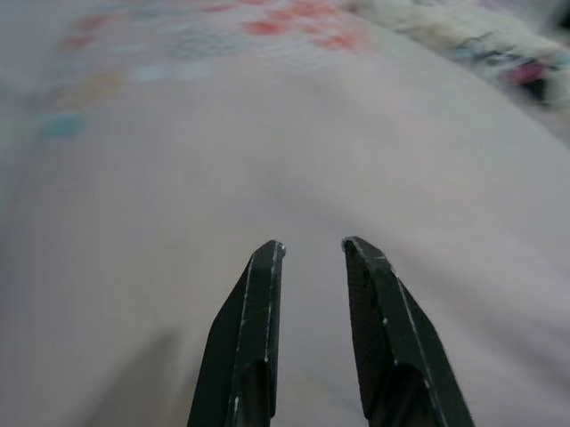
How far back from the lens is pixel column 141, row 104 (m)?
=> 0.229 m
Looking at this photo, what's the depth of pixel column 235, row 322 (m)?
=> 0.073 m
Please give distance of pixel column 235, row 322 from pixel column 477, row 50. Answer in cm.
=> 89.8 cm
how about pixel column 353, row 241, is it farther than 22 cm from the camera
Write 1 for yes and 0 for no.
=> 0
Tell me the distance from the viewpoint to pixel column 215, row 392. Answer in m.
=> 0.061 m
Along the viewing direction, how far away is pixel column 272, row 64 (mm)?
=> 291 mm
